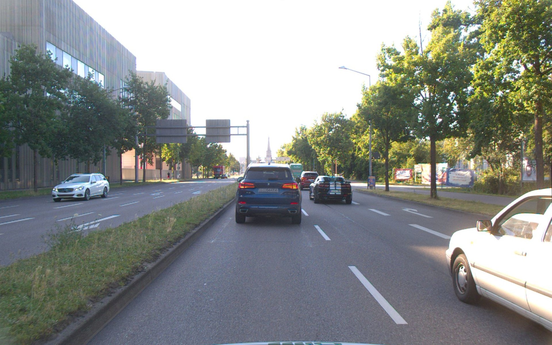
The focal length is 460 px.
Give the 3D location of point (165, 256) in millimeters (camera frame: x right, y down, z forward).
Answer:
(-1825, 1321, 7390)

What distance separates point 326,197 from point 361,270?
14.8m

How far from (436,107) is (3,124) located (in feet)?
89.6

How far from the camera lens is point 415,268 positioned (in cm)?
754

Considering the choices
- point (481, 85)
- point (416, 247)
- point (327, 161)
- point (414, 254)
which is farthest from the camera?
point (327, 161)

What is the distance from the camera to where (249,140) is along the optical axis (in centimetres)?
6163

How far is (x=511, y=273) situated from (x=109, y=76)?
73335 mm

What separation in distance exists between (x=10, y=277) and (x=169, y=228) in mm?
4891

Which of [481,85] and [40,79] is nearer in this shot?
[481,85]

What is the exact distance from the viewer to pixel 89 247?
753 centimetres

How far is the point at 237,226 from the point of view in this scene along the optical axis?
1327cm

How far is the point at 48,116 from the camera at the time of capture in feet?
116

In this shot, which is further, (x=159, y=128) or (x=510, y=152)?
(x=159, y=128)

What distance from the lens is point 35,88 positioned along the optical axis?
107 feet

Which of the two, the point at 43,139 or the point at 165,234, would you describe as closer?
the point at 165,234

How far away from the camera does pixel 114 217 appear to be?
15.6m

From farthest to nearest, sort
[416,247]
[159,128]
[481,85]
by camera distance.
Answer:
[159,128]
[481,85]
[416,247]

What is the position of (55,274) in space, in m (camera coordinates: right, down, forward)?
(-2.64, 1.17, 5.43)

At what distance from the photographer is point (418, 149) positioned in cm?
6495

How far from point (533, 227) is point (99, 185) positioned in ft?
90.1

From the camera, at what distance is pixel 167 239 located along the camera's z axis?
8.78m

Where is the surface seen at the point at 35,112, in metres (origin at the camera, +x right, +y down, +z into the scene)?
(-16.99, -3.80, 32.17)

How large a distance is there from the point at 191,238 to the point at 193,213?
442 centimetres
